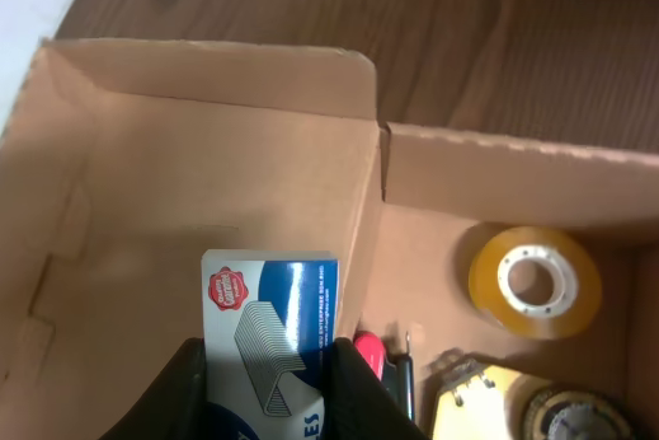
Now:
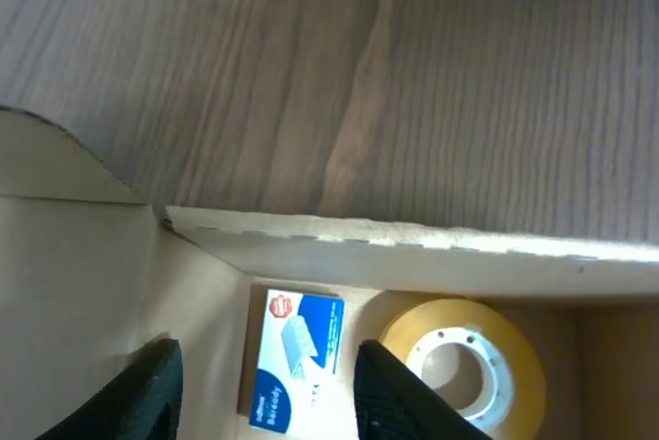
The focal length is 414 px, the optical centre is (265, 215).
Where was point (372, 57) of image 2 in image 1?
[488, 55]
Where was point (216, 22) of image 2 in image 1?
[364, 19]
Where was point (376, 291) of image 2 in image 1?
[474, 222]
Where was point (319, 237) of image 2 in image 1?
[479, 142]
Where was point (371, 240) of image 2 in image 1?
[510, 145]
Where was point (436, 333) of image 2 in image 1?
[521, 250]
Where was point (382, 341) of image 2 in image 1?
[479, 256]
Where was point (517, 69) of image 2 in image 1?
[609, 71]
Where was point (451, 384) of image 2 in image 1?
[528, 291]
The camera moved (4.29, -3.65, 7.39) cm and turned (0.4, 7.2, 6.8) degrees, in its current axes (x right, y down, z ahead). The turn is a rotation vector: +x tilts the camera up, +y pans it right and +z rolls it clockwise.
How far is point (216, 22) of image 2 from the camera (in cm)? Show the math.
Match in image 1: (364, 19)
Lens distortion: small
Corrected for the turn = (364, 19) rotated by (-0.4, -7.2, -6.8) degrees = (287, 19)
Parallax in x = 287 - 216 = 71 px
Pixels from centre = 287 - 265 = 22 px
Depth = (focal length · move right - pixels from centre · move ahead) / parallax = (414 · 4.29 - 22 · 7.39) / 71 = (1776.06 - 162.58) / 71 = 1613.48 / 71 = 22.7 cm
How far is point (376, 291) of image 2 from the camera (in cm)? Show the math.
Match in image 1: (474, 222)
Lens distortion: small
Corrected for the turn = (474, 222) rotated by (-0.4, -7.2, -6.8) degrees = (412, 204)
Parallax in y = 204 - 291 = -87 px
Pixels from centre = 204 - 215 = -11 px
Depth = (focal length · move down - pixels from centre · move ahead) / parallax = (414 · (-3.65) - (-11) · 7.39) / (-87) = (-1511.1 - (-81.29)) / (-87) = -1429.81 / (-87) = 16.4 cm
